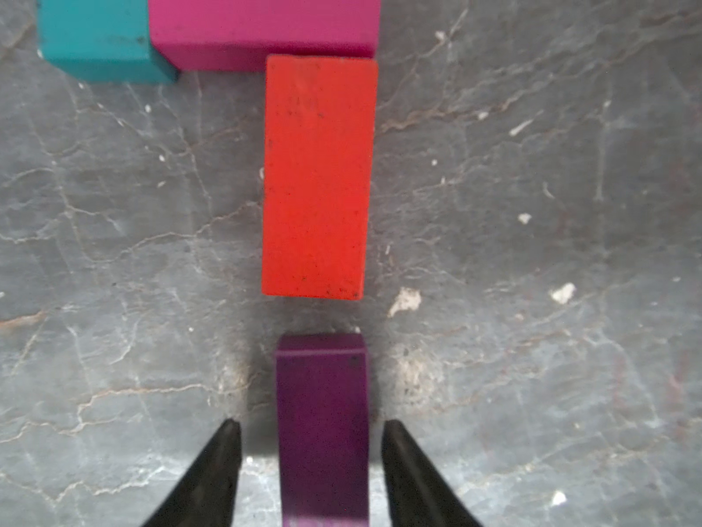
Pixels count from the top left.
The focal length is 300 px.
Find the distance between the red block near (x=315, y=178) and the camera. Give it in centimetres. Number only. 7.9
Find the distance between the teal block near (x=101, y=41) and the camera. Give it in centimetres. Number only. 7.1
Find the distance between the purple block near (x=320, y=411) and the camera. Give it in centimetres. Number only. 8.8
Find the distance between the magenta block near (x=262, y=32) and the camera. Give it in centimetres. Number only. 7.4
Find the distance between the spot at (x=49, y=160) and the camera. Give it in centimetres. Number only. 8.6
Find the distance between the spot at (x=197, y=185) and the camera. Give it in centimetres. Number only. 9.1
